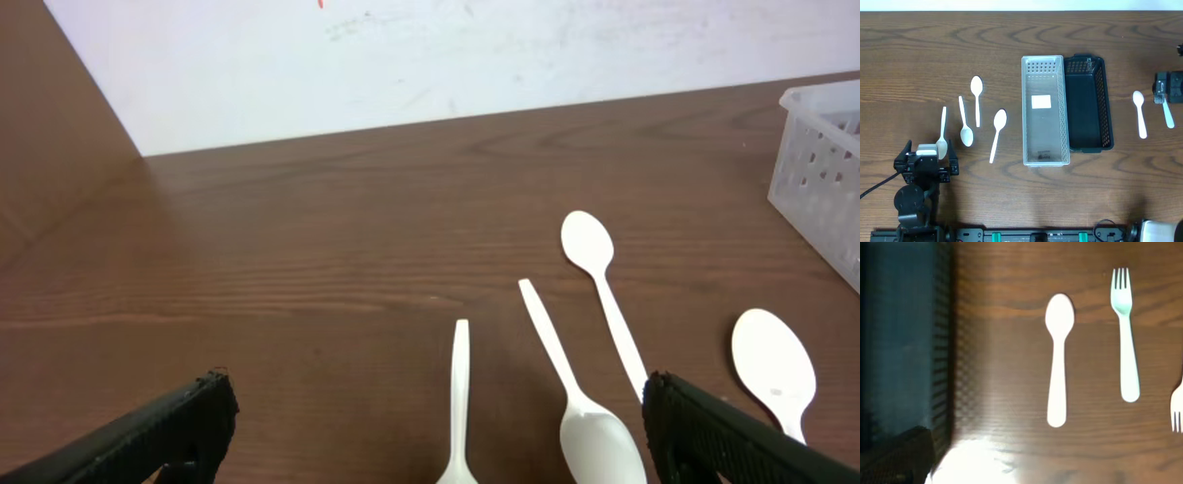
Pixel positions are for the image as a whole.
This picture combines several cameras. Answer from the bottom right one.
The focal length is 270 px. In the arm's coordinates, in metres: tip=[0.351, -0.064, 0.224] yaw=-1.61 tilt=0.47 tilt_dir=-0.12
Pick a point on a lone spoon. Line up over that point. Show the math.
Lone spoon: at (1057, 361)
Going straight down, the gripper lands at: (1051, 388)
Error right in the picture ≈ 0.008 m
Error up in the picture ≈ 0.032 m
Picture right, in the arm's axes = (cos(yaw), sin(yaw)) = (cos(-1.61), sin(-1.61)) = (-0.039, -0.999)
Picture up, in the arm's axes = (-sin(yaw), cos(yaw)) = (0.999, -0.039)
Move = error right × picture right + error up × picture up = 0.008 × (-0.039, -0.999) + 0.032 × (0.999, -0.039) = (0.032, -0.009) m
Target = tip + move = (0.351, -0.064) + (0.032, -0.009) = (0.383, -0.073) m
Distance to move = √(0.032² + (-0.009)²) = 0.033 m
Lined up to begin with (within 0.02 m)? 0.033 ≥ 0.02, so no
